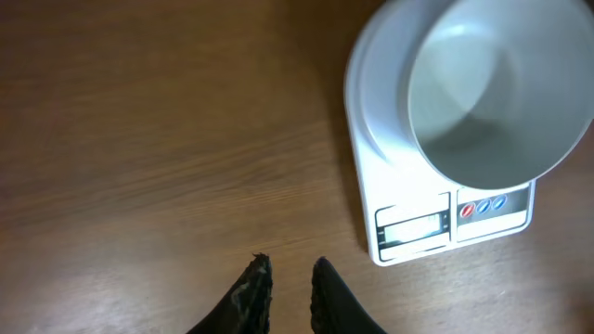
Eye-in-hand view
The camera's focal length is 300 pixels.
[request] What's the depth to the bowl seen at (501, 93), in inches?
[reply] ~9 inches.
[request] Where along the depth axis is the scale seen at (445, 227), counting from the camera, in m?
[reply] ~0.27 meters.
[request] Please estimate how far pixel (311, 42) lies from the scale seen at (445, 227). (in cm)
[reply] ~20 centimeters.
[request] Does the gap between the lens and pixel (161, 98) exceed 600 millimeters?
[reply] No.
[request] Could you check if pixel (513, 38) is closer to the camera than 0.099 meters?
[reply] No.
